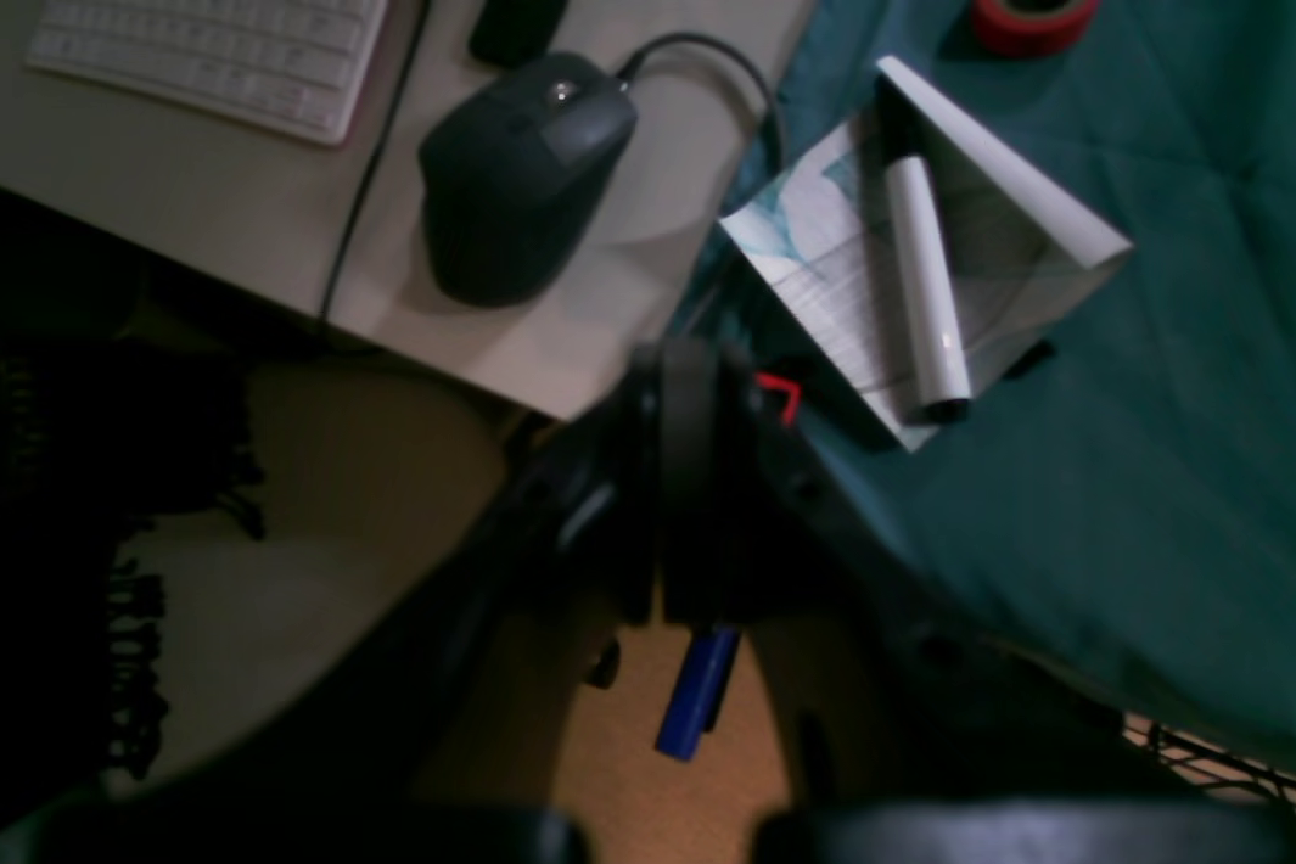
Judging from the image, the mouse at 521,172 is about twelve centimetres long.
The direct distance between the mouse at 521,172 and the marker at 923,291 works out to sixteen centimetres.
The mouse at 521,172 measures seven centimetres across.
